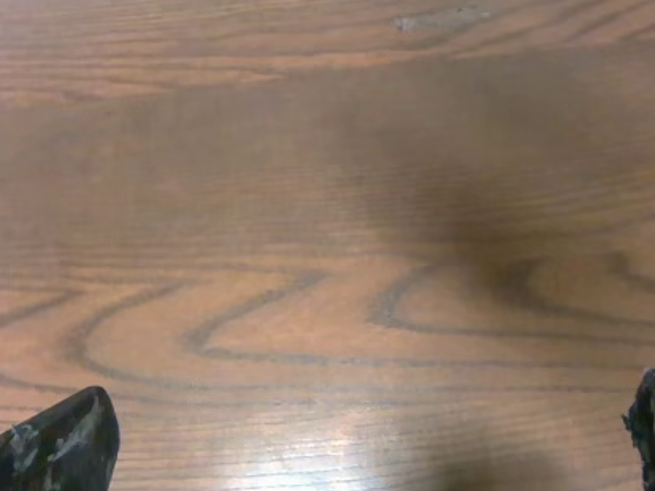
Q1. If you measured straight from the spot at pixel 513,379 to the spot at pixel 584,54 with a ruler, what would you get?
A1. The straight-line distance between the spot at pixel 513,379 and the spot at pixel 584,54 is 27.3 centimetres.

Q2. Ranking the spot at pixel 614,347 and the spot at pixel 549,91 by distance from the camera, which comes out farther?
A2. Between the spot at pixel 614,347 and the spot at pixel 549,91, the more distant from the lens is the spot at pixel 549,91.

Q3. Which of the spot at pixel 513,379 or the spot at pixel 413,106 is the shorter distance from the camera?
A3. Comparing the spot at pixel 513,379 with the spot at pixel 413,106, the nearer to the camera is the spot at pixel 513,379.

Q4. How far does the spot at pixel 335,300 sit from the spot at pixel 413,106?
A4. The straight-line distance between the spot at pixel 413,106 and the spot at pixel 335,300 is 17.3 centimetres.

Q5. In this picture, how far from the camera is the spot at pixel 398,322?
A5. The z-distance from the camera to the spot at pixel 398,322 is 36.8 centimetres.

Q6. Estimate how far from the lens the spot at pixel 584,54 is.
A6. The photo places the spot at pixel 584,54 at a depth of 41.1 centimetres.

